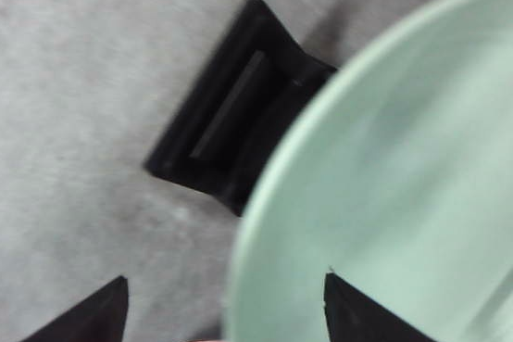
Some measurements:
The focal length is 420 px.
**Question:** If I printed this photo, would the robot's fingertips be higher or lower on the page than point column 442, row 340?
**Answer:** Higher.

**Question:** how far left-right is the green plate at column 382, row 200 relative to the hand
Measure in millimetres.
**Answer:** 60 mm right.

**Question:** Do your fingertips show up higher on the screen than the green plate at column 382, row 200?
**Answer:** No.

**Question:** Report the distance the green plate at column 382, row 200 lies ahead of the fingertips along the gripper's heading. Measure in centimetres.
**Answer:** 4.3 cm.

